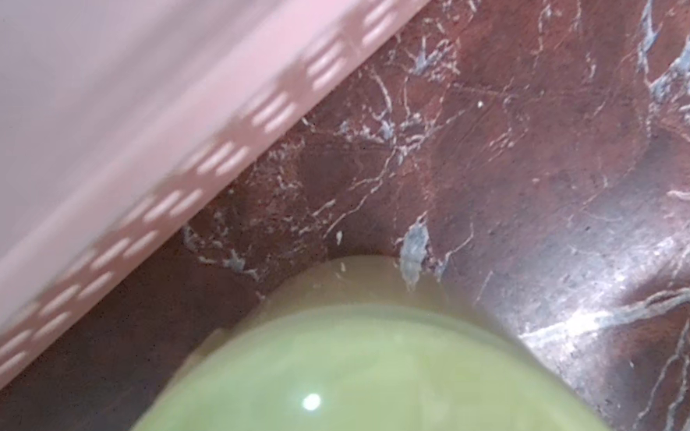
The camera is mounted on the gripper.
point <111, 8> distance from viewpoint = 5.7 inches
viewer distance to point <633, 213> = 5.7 inches
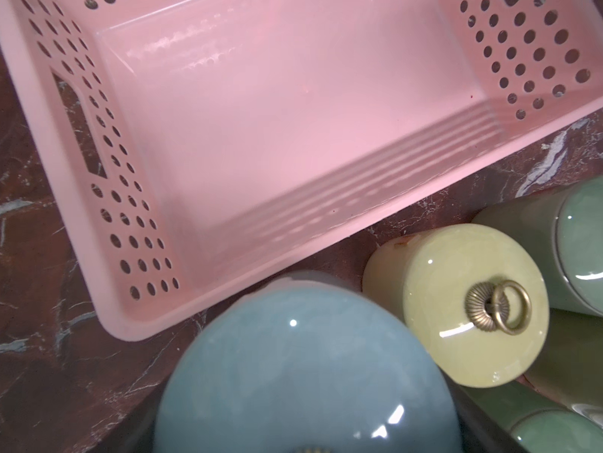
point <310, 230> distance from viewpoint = 8.6 inches
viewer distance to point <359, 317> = 2.6 inches
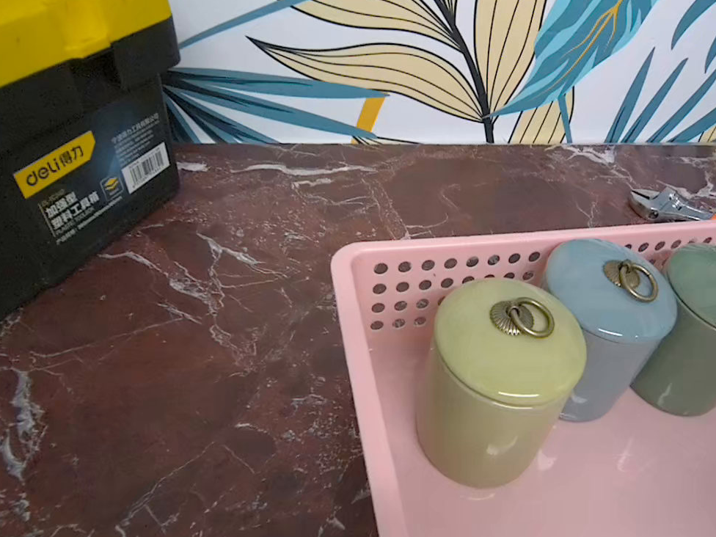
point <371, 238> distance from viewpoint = 16.8 inches
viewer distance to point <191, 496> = 10.7 inches
